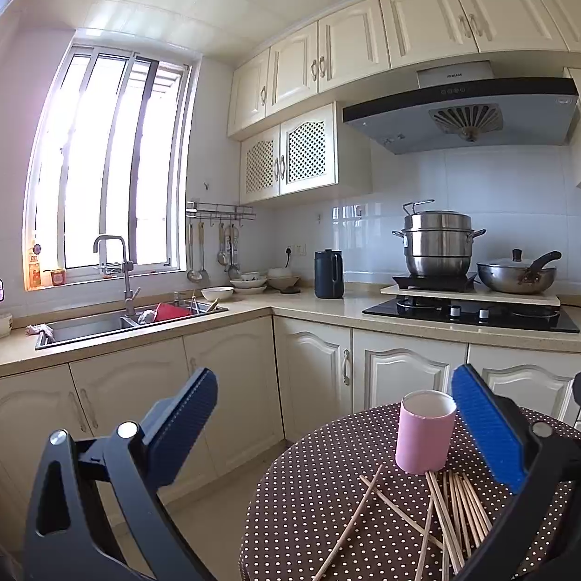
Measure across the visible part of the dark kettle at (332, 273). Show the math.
Physical size ≈ 13.3 cm
Opposite edges: (314, 273), (343, 273)
Size in pixels = 343 − 314 = 29 px
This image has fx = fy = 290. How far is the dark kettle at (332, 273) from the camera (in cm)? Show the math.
Depth = focal length × physical size / size in pixels = 290 × 13.3 / 29 = 133.0 cm
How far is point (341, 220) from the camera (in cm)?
164.3
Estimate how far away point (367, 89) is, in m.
1.056
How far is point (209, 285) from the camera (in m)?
1.534
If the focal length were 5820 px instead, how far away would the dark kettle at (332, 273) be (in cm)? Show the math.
Depth = focal length × physical size / size in pixels = 5820 × 13.3 / 29 = 2669.2 cm
